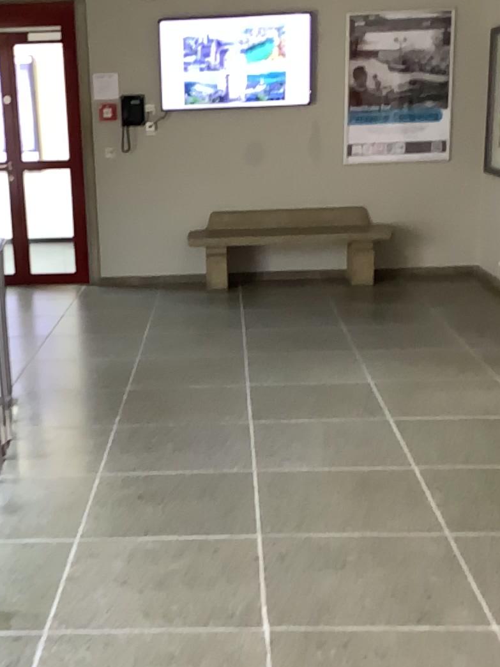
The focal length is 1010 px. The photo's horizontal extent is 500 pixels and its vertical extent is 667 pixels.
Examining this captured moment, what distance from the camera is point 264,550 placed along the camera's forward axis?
12.0ft

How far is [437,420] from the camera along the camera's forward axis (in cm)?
500

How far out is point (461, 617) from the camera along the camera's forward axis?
3175mm

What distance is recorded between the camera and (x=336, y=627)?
3.11 m

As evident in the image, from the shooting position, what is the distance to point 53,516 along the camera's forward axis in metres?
3.95

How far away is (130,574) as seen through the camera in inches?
137

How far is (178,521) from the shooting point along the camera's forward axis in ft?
12.8

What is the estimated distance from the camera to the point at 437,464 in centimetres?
447
